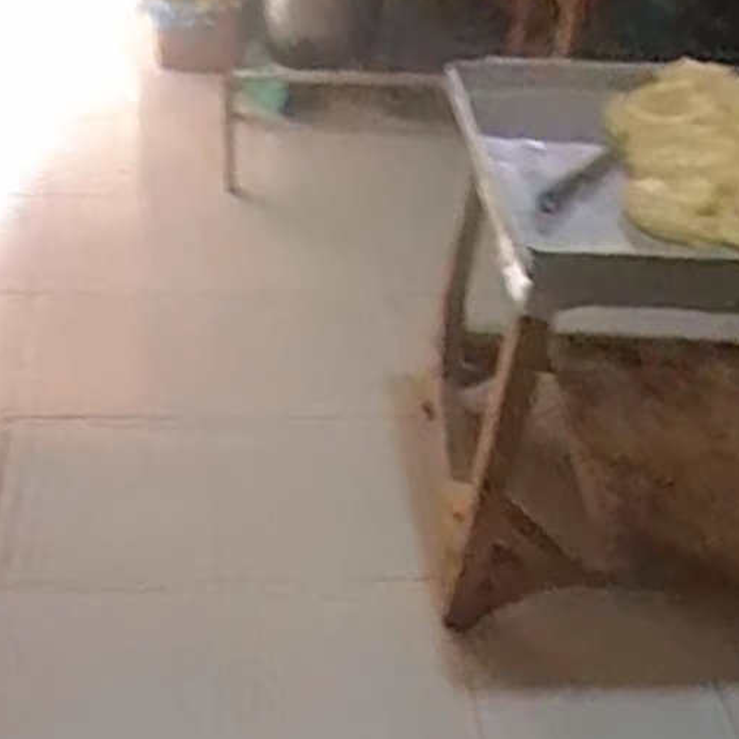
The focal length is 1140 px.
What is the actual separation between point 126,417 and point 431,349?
0.609m

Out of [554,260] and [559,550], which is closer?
[554,260]

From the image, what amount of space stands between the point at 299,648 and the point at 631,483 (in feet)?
1.988

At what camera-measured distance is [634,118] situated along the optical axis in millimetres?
1689

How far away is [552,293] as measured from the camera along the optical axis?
1.498 meters

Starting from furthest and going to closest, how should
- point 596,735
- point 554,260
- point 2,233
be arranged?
1. point 2,233
2. point 596,735
3. point 554,260

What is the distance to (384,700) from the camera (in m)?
1.879

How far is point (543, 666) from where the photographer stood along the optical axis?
1.900 metres

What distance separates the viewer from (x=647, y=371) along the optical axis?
2204 millimetres

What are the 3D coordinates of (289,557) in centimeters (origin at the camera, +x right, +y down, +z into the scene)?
(-14.1, 33.0, 200.0)

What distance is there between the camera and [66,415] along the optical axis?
7.204ft

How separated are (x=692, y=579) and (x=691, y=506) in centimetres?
11.7

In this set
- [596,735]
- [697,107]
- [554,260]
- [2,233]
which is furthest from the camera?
[2,233]

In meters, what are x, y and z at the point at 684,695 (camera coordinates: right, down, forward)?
(0.501, 0.522, 1.876)

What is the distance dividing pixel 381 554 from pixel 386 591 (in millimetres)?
74

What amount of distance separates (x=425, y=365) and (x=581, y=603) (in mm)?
539

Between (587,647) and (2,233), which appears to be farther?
(2,233)

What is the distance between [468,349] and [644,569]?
0.510 meters

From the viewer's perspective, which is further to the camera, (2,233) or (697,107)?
(2,233)

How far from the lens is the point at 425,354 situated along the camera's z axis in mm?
2162

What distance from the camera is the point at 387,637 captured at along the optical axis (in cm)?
187.9

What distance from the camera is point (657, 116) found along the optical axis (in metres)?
1.705

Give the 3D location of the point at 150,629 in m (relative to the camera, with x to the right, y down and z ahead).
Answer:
(-0.363, 0.431, 1.876)
